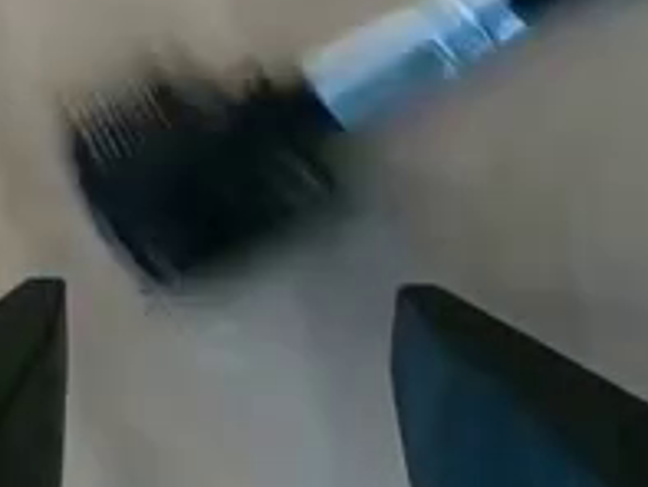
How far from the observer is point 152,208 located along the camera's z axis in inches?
4.35

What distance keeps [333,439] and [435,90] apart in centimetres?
3.8

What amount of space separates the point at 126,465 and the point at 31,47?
4.8cm

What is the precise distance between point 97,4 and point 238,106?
1.9cm

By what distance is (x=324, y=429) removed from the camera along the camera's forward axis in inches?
4.54

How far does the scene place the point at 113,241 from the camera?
11.3cm

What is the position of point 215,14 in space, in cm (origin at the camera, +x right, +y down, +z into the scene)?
(-1.1, -2.3, 10.7)

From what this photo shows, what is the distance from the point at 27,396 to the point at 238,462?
0.135ft

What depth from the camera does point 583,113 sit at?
10.4 centimetres

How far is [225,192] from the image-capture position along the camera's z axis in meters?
0.109

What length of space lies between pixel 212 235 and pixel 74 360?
2.3 centimetres

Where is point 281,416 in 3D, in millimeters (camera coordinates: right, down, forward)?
(-5, 18, 116)

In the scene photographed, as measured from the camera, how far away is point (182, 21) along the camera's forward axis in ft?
0.353

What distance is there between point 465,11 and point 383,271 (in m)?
0.027

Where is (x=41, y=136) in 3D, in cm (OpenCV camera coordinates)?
(-3.1, -1.2, 11.3)

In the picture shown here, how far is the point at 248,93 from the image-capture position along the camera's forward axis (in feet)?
0.354

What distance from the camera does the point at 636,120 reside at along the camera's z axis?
0.339ft

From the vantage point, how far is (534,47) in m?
0.103
